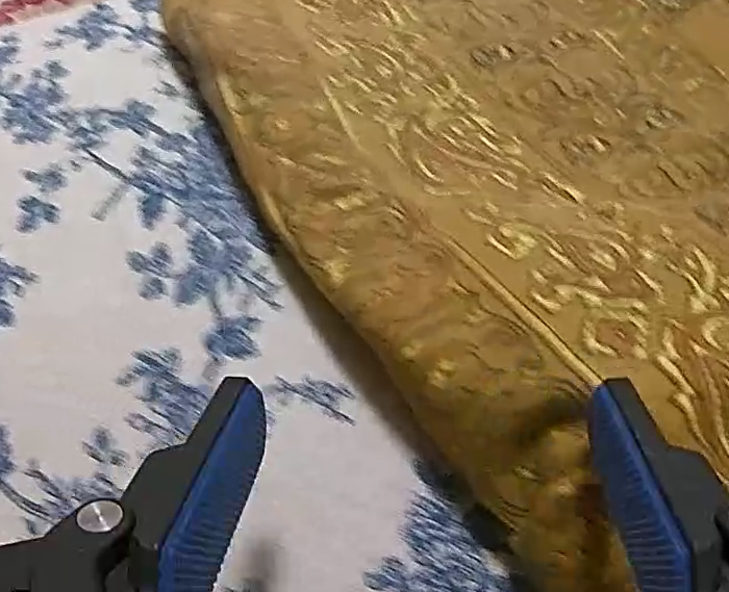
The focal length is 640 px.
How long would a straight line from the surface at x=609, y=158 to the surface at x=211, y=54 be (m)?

0.156 meters.

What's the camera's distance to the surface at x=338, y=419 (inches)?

6.4 inches.

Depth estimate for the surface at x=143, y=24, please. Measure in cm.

29.0 centimeters.

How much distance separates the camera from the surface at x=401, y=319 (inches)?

6.2 inches.

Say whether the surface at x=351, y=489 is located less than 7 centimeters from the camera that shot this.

No.

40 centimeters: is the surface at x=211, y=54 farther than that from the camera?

No.

